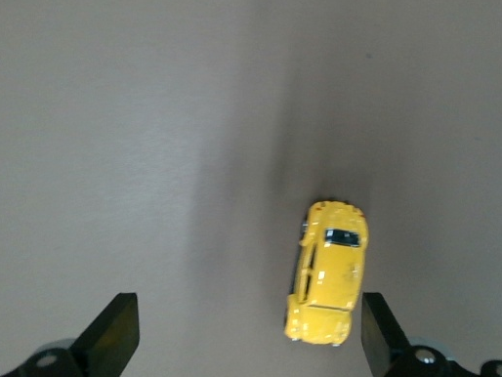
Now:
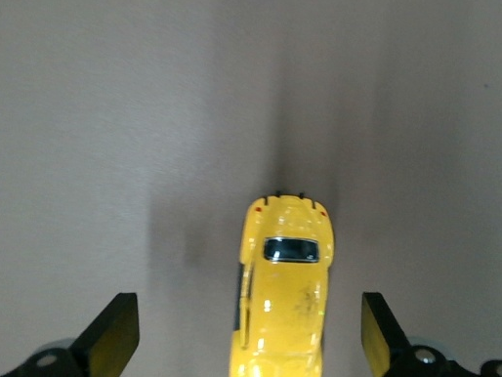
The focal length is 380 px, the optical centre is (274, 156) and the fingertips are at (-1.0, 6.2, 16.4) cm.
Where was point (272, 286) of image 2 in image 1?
[327, 260]
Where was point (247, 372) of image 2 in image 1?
[300, 322]
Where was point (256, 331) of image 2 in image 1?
[313, 290]
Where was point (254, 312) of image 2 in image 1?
[314, 277]
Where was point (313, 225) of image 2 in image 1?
[354, 222]
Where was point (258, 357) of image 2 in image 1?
[311, 310]
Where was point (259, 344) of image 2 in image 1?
[313, 300]
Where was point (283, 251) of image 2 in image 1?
[335, 237]
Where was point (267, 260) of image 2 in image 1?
[324, 242]
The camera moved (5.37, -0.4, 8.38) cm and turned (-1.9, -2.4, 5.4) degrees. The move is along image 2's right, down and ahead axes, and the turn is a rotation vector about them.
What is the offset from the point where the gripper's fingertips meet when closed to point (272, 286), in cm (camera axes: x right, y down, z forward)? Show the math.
Same point in image 1: (327, 260)
Lens distortion: small
Corrected for the turn = (327, 260) rotated by (1.9, 2.4, -5.4) degrees = (352, 241)
Shift in x = 352 - 272 = 80 px
Pixels from centre = 352 - 274 = 78 px
Depth = (focal length * move right - pixels from centre * move ahead) / shift = (380 * 5.37 - 78 * 8.38) / 80 = (2040.6 - 653.64) / 80 = 1386.96 / 80 = 17.3 cm
Right of the camera = (x - centre x) * depth / focal length = (272 - 274) * 17.3 / 380 = -0.1 cm
Down from the camera = (y - centre y) * depth / focal length = (286 - 156) * 17.3 / 380 = 5.9 cm
Offset = (right, down, depth) - fingertips = (-0.1, 5.9, 17.3) - (-1.0, 6.2, 16.4) = (0.9, -0.3, 0.9) cm
Between the fingers? maybe
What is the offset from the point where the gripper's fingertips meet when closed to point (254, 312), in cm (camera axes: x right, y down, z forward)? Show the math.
Same point in image 1: (314, 277)
Lens distortion: small
Corrected for the turn = (314, 277) rotated by (1.9, 2.4, -5.4) degrees = (340, 259)
Shift in x = 340 - 254 = 86 px
Pixels from centre = 340 - 274 = 66 px
Depth = (focal length * move right - pixels from centre * move ahead) / shift = (380 * 5.37 - 66 * 8.38) / 86 = (2040.6 - 553.08) / 86 = 1487.52 / 86 = 17.3 cm
Right of the camera = (x - centre x) * depth / focal length = (254 - 274) * 17.3 / 380 = -0.9 cm
Down from the camera = (y - centre y) * depth / focal length = (312 - 156) * 17.3 / 380 = 7.1 cm
Offset = (right, down, depth) - fingertips = (-0.9, 7.1, 17.3) - (-1.0, 6.2, 16.4) = (0.1, 0.9, 0.9) cm
Between the fingers? maybe
